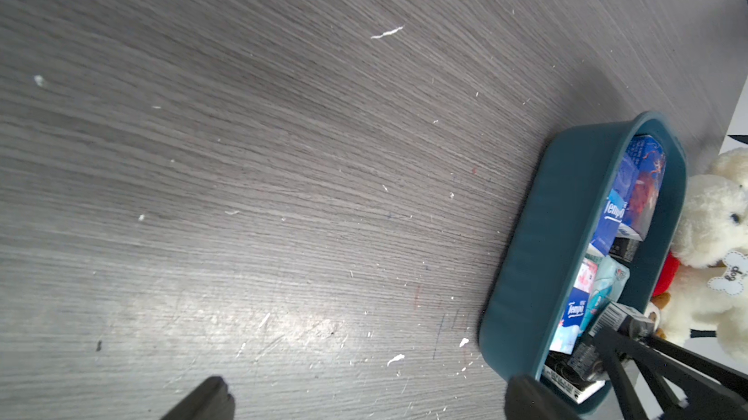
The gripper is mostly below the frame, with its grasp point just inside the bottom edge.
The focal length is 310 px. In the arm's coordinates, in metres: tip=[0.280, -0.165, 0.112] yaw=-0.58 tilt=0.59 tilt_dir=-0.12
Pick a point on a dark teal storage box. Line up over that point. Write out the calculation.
Dark teal storage box: at (582, 157)
Spot straight below the gripper: (275, 282)
Offset right in the picture ≈ 0.229 m
Offset up in the picture ≈ 0.063 m
Picture right, in the arm's axes = (cos(yaw), sin(yaw)) = (cos(-0.58), sin(-0.58)) = (0.836, -0.548)
Picture up, in the arm's axes = (-sin(yaw), cos(yaw)) = (0.548, 0.836)
Move = offset right · picture right + offset up · picture up = 0.229 · (0.836, -0.548) + 0.063 · (0.548, 0.836) = (0.226, -0.073) m
New position = tip + move = (0.280, -0.165) + (0.226, -0.073) = (0.506, -0.238) m
Length of the move = √(0.226² + (-0.073)²) = 0.237 m
Lined up already (within 0.02 m)? 0.237 ≥ 0.02, so no
